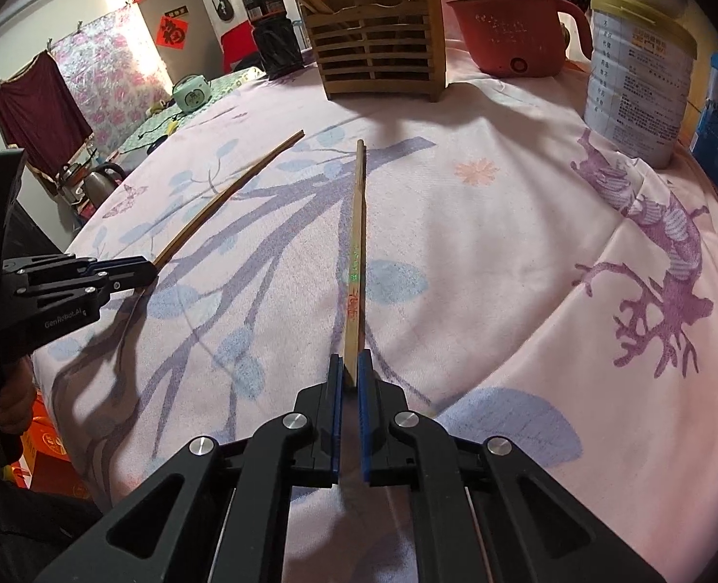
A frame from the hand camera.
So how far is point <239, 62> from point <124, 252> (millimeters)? The distance is about 2701 mm.
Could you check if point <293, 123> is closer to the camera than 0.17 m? no
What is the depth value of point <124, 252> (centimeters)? 21.9 cm, roughly.
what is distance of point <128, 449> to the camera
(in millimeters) 112 mm, roughly.
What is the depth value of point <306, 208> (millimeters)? Roughly 196 mm.
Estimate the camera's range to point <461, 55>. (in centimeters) About 36.2 cm from the camera.
